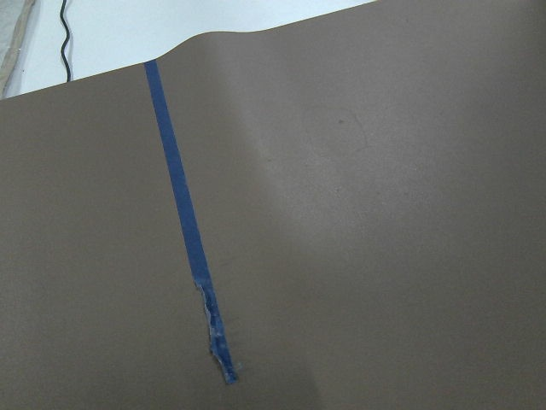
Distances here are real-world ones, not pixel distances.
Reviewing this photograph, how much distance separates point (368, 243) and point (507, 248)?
7.9 centimetres

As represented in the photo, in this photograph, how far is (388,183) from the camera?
25.7 centimetres

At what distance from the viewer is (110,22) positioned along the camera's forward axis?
0.523 m

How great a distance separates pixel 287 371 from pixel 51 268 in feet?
0.510

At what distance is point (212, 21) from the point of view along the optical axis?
51.0 centimetres

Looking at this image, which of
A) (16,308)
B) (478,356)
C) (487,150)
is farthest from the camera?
(487,150)

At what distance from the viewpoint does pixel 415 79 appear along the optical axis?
11.84 inches

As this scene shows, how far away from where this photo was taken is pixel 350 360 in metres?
0.206

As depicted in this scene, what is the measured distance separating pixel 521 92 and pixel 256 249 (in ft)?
0.738

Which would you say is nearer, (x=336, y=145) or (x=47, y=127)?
(x=336, y=145)

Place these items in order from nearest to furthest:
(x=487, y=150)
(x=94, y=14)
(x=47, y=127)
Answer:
1. (x=487, y=150)
2. (x=47, y=127)
3. (x=94, y=14)

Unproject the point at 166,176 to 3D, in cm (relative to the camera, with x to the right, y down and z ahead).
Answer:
(-7.3, -2.1, 27.1)

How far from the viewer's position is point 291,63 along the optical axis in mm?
318

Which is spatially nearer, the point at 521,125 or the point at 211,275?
the point at 211,275

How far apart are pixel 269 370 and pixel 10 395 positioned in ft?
0.451

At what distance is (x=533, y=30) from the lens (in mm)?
320

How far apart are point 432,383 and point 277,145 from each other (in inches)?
6.74

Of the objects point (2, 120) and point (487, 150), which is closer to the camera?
point (487, 150)

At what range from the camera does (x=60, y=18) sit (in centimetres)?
53.3

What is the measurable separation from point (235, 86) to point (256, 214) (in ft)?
0.376

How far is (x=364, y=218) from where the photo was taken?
0.805 ft

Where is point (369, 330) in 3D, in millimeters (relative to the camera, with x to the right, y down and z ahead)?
(52, 66, 213)

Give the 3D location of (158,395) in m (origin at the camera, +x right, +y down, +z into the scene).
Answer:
(-0.059, 0.096, 0.204)
